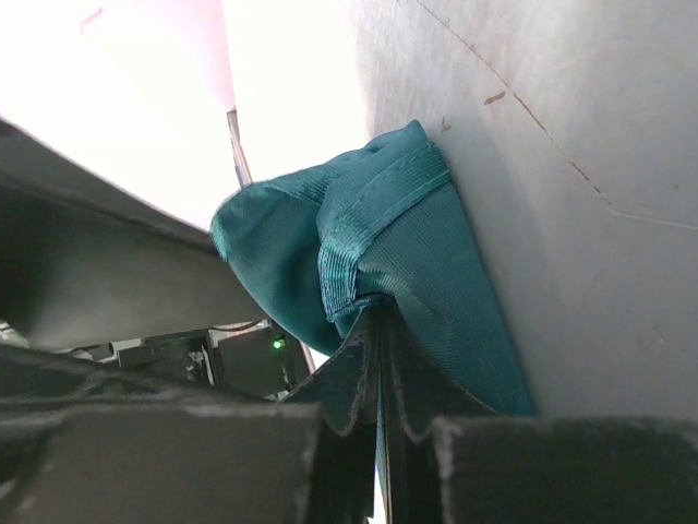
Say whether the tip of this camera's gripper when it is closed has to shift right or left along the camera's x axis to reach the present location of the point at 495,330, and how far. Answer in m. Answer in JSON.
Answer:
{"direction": "right", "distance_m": 0.020}

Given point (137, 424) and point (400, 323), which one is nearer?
point (137, 424)

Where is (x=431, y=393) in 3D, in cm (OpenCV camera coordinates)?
(1.4, 2.3, 8.0)

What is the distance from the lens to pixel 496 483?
2.9 centimetres

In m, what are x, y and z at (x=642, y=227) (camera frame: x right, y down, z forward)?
(0.038, -0.004, 0.058)

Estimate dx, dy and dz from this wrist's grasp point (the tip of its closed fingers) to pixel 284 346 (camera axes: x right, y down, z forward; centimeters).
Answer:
(-6.9, 6.1, 28.8)

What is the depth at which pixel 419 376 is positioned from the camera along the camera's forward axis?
0.294 ft

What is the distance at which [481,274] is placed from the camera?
0.097 m

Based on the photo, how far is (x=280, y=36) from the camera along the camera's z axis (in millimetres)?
227

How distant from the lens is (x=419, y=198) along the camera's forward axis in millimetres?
102

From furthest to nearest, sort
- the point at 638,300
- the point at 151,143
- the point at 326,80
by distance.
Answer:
the point at 151,143
the point at 326,80
the point at 638,300

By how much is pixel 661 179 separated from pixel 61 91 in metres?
0.587

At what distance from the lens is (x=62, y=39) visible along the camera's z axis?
18.44 inches

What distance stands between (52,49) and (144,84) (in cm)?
8.5

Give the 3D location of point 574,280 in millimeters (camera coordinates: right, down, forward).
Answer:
(36, 3, 72)

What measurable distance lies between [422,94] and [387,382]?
6.4 cm

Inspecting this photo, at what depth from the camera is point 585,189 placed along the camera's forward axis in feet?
0.215

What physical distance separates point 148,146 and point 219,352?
1.004 ft

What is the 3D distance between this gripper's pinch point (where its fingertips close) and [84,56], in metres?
0.487

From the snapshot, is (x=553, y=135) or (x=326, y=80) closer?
(x=553, y=135)

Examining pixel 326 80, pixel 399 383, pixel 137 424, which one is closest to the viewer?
pixel 137 424

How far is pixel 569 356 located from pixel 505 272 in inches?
0.80

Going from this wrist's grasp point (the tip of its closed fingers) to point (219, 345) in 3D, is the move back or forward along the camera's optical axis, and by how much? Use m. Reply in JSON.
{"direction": "forward", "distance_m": 0.279}

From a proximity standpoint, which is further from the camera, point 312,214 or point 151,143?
point 151,143

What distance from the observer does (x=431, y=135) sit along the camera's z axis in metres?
0.106

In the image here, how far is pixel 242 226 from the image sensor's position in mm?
124

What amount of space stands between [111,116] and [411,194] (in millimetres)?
545
